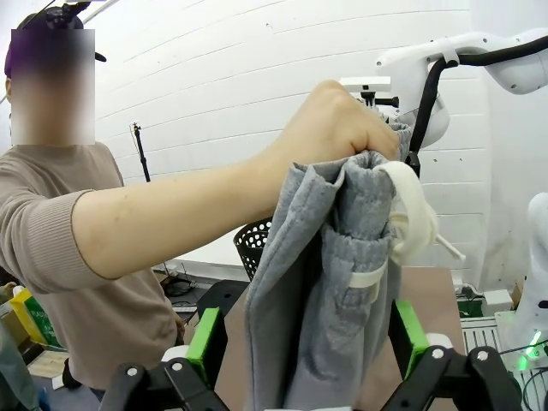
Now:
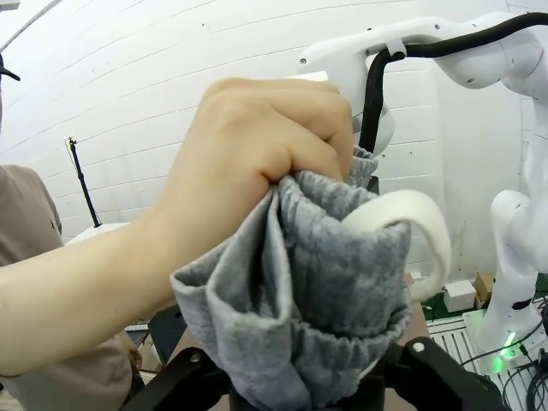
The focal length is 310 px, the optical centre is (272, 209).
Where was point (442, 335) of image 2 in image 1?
[473, 330]
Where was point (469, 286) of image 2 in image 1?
[507, 296]
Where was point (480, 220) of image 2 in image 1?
[524, 231]
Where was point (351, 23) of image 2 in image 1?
[408, 30]
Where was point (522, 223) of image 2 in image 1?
out of view
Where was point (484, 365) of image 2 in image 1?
[509, 361]
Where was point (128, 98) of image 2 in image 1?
[192, 90]
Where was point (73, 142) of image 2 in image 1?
[137, 128]
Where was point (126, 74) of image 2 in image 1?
[191, 68]
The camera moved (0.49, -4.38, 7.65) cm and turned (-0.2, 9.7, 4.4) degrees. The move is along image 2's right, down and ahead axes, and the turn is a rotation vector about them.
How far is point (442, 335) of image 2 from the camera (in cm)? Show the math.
In image 1: (473, 330)
Lens distortion: too large to triangulate
Depth by eye ≈ 70.3 cm
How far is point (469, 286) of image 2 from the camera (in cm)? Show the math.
In image 1: (507, 296)
Lens distortion: too large to triangulate
Depth by eye ≈ 141.9 cm
